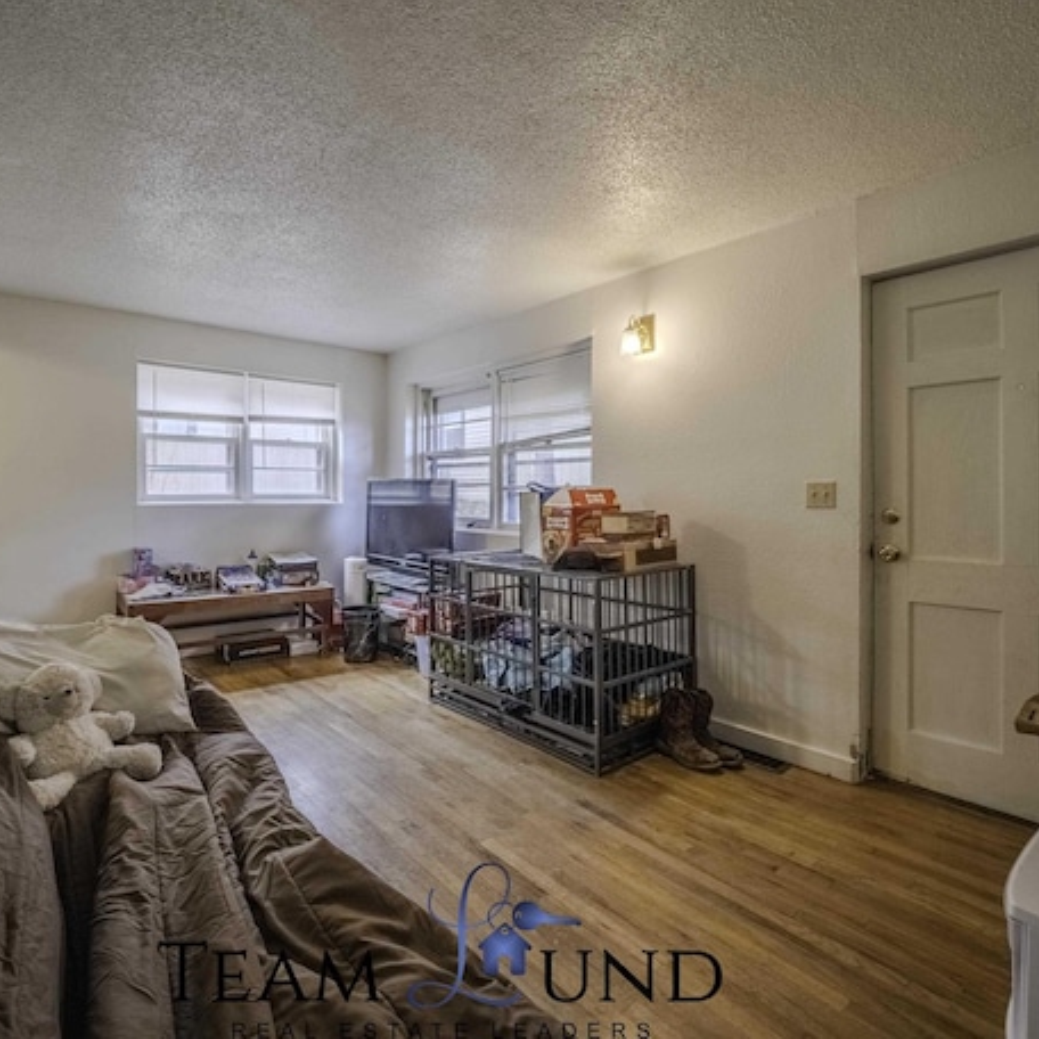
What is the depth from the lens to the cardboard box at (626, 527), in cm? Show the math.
Edge pixels: (600, 524), (659, 524)
Actual span across the view ≈ 26.9 cm
Apparent span = 659 − 600 = 59 px
Focal length ≈ 610 px
Distance = focal length × actual span ÷ apparent span = 610 × 26.9 ÷ 59 = 278.1 cm
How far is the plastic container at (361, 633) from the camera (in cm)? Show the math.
Edge pixels: (361, 605), (361, 663)
Actual span across the view ≈ 40.4 cm
Apparent span = 663 − 605 = 58 px
Distance = focal length × actual span ÷ apparent span = 610 × 40.4 ÷ 58 = 424.9 cm
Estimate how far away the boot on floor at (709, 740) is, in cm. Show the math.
Edge pixels: (691, 689), (733, 768)
Actual span across the view ≈ 40.3 cm
Apparent span = √((733 − 691)² + (768 − 689)²) = 89 px
Distance = focal length × actual span ÷ apparent span = 610 × 40.3 ÷ 89 = 276.2 cm
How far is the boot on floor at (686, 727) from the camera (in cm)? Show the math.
Edge pixels: (692, 688), (692, 770)
Actual span across the view ≈ 36.0 cm
Apparent span = 770 − 688 = 82 px
Distance = focal length × actual span ÷ apparent span = 610 × 36.0 ÷ 82 = 267.8 cm
